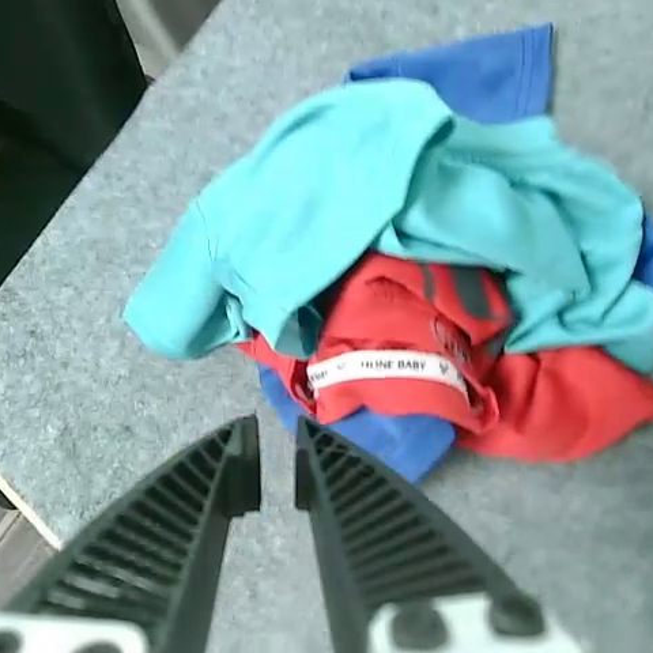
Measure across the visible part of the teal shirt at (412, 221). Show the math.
Real size ≈ 22.3 cm
Edge pixels: (184, 215), (641, 228)
Size in pixels = √((641 − 184)² + (228 − 215)²) = 457 px
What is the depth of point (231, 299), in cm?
32.7
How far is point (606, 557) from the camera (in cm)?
27.9
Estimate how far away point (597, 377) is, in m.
0.29
